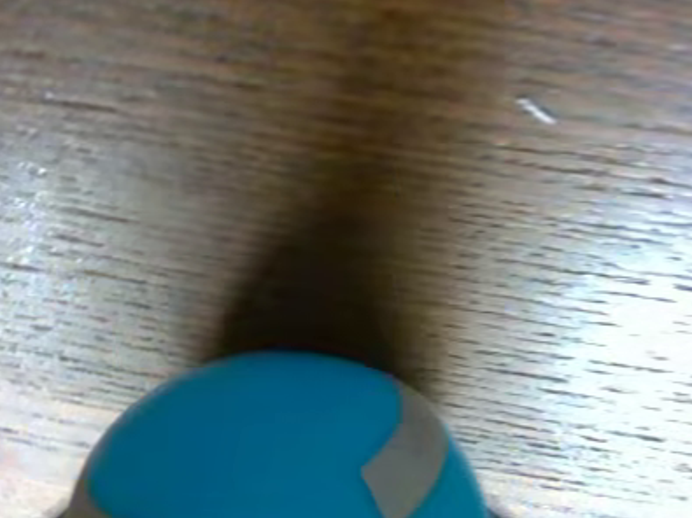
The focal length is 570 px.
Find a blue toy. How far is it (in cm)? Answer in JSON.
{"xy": [277, 490], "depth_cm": 6.1}
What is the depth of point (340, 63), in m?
0.06
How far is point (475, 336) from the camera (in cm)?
8.0
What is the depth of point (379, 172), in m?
0.07
